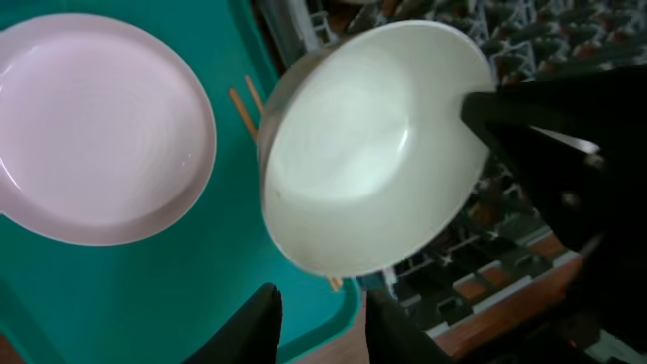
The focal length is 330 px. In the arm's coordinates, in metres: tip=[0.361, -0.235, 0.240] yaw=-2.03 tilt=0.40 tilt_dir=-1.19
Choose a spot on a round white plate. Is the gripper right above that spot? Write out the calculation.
Round white plate: at (108, 125)
Going straight down, the gripper lands at: (285, 233)
Error right in the image ~ -0.124 m
Error up in the image ~ 0.049 m
Image right, in the arm's axes = (cos(yaw), sin(yaw)) = (cos(-2.03), sin(-2.03)) = (-0.443, -0.896)
Image up, in the arm's axes = (-sin(yaw), cos(yaw)) = (0.896, -0.443)
Move = error right * image right + error up * image up = -0.124 * (-0.443, -0.896) + 0.049 * (0.896, -0.443) = (0.099, 0.089) m
Target = tip + move = (0.361, -0.235) + (0.099, 0.089) = (0.460, -0.146) m
Length of the move = sqrt(0.099**2 + 0.089**2) = 0.133 m
Lined up (within 0.02 m)? 0.133 >= 0.02, so no
